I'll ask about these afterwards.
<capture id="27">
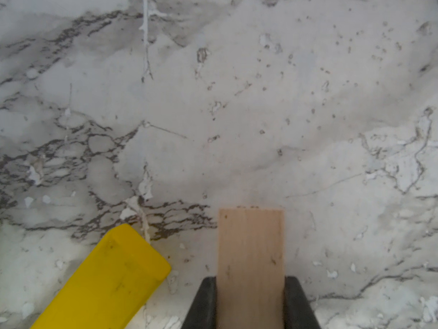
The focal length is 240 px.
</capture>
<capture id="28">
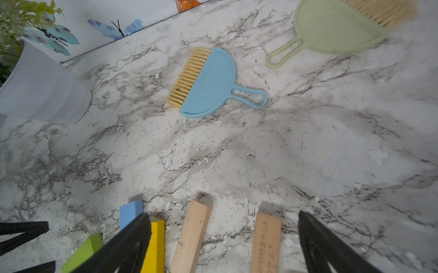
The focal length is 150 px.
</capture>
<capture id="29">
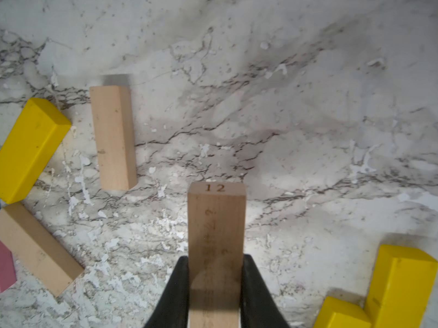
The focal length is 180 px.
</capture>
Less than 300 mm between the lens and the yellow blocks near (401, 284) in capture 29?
yes
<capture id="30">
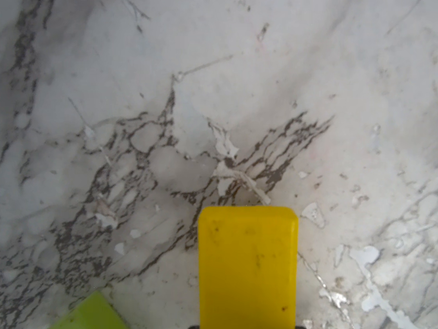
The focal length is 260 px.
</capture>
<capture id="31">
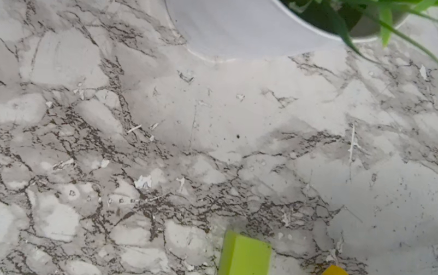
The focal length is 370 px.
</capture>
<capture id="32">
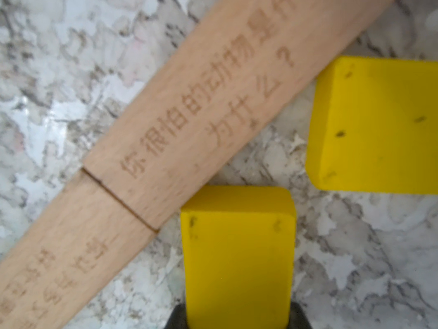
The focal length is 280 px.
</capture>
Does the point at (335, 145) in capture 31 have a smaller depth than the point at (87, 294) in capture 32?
no
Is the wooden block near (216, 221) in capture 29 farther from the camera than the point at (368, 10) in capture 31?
no
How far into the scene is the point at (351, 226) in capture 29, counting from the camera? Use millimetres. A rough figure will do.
152
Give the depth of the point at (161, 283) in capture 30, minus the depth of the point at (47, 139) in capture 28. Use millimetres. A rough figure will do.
-251
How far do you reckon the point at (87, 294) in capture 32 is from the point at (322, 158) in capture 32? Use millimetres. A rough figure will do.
73
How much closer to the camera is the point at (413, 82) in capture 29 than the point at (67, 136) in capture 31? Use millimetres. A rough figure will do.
98
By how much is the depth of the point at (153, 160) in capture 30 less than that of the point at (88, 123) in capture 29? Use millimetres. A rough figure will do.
47
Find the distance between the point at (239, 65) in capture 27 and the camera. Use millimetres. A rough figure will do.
114
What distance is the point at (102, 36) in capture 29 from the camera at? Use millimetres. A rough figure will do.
138
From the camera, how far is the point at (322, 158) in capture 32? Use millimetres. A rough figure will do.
68
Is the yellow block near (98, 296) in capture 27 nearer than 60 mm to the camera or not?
no
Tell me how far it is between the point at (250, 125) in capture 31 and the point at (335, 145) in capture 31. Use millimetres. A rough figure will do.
83
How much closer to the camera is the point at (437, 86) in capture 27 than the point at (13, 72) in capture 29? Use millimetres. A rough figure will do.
47
